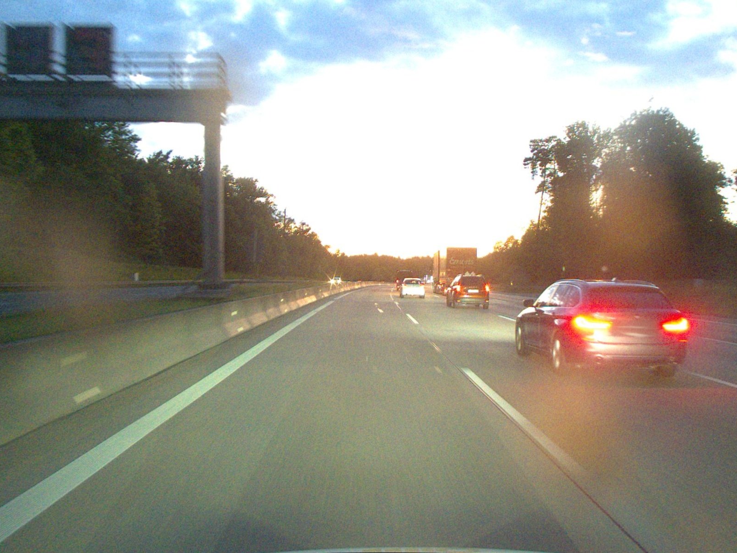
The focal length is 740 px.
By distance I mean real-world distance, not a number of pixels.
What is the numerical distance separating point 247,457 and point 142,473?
85 cm

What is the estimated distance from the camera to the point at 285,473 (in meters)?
5.62

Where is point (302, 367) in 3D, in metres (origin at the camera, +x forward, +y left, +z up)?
(11.76, 1.04, -1.36)

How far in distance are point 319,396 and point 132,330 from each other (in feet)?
10.9

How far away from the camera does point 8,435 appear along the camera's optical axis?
6.57 meters

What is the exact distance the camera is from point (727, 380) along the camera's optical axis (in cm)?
1072

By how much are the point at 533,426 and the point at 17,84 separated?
2248 centimetres

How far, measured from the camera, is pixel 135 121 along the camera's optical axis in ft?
77.1

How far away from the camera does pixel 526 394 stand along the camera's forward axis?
30.4ft

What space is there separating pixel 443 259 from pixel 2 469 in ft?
198

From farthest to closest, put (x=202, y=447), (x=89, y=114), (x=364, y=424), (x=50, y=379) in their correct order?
(x=89, y=114) → (x=50, y=379) → (x=364, y=424) → (x=202, y=447)

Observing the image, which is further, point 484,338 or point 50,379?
point 484,338

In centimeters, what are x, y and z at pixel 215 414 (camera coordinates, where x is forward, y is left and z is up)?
(775, 158, -137)

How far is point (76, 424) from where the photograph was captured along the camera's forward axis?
714 cm

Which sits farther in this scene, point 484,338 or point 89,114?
point 89,114

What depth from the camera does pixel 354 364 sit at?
1219 cm

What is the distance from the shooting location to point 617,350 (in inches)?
378

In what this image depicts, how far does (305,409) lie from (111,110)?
58.4 ft

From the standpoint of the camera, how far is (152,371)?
1092 cm

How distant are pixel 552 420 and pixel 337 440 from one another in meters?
2.42

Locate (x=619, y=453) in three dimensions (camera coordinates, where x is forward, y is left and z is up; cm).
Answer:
(623, -212, -142)

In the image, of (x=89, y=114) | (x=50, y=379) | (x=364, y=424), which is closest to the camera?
(x=364, y=424)

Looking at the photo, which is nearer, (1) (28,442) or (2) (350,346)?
(1) (28,442)
